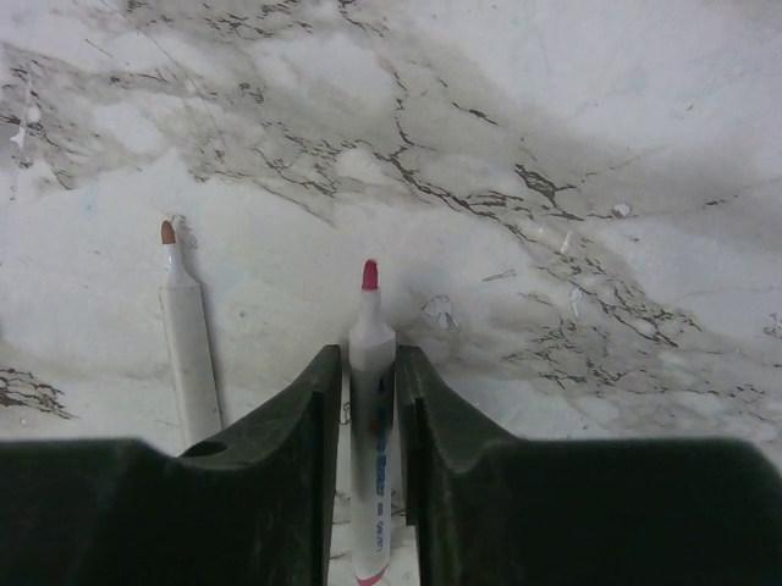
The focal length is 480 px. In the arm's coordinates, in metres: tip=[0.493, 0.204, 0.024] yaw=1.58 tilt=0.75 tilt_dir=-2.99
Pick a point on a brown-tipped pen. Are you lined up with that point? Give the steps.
Brown-tipped pen: at (166, 231)
Going straight down, the gripper lands at: (371, 354)
Offset right in the image ≈ -0.065 m
Offset up in the image ≈ 0.038 m
Image right, in the arm's axes = (cos(yaw), sin(yaw)) = (cos(1.58), sin(1.58)) = (-0.009, 1.000)
Image up, in the arm's axes = (-sin(yaw), cos(yaw)) = (-1.000, -0.009)
Move = offset right × image right + offset up × image up = -0.065 × (-0.009, 1.000) + 0.038 × (-1.000, -0.009) = (-0.037, -0.065) m
Goal = tip + move = (0.493, 0.204) + (-0.037, -0.065) = (0.456, 0.139) m
Length of the move = √((-0.037)² + (-0.065)²) = 0.075 m
Lined up (within 0.02 m)? 0.075 ≥ 0.02, so no
